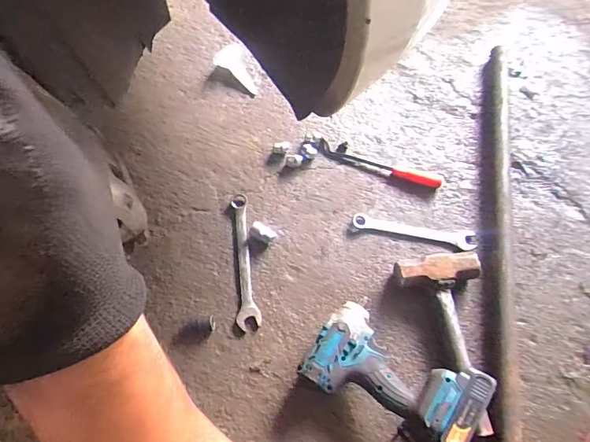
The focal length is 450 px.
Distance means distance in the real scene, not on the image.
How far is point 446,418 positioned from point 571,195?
0.50m

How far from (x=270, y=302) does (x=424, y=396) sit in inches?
10.36

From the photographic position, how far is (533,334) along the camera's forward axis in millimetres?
684

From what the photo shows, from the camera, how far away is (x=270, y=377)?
2.217 feet

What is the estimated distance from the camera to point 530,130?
84.1cm

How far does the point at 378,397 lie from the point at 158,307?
35.3 centimetres

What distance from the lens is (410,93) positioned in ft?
2.85

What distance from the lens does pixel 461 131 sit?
83.6 centimetres

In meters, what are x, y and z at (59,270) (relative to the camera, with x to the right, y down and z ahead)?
(-0.073, 0.015, 0.141)

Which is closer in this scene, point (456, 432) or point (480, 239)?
point (456, 432)

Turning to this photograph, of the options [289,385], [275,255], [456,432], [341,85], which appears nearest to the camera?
[341,85]

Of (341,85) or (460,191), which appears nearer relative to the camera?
(341,85)

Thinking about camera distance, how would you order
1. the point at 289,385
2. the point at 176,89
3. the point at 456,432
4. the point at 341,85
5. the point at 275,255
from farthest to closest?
the point at 176,89, the point at 275,255, the point at 289,385, the point at 456,432, the point at 341,85

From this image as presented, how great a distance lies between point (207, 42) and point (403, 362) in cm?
70.7

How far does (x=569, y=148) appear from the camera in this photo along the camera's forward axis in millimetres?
833

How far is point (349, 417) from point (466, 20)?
79.9 centimetres

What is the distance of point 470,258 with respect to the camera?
2.301 ft

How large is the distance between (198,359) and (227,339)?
0.05 metres

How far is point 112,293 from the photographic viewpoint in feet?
0.54

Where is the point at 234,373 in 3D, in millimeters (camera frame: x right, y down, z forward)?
(-90, 227, 673)

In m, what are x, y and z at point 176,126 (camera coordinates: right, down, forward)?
(-0.220, -0.176, 0.839)

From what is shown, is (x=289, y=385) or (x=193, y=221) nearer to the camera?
(x=289, y=385)

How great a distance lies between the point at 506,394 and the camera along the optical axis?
653 mm
